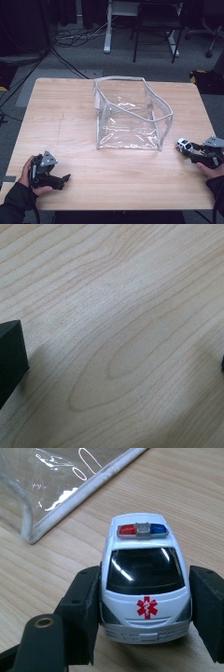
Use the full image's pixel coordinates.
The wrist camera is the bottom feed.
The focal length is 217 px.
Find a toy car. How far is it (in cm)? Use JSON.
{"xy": [145, 578], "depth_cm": 8.3}
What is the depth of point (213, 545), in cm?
15.0
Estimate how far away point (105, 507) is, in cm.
17.9
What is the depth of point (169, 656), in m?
0.107
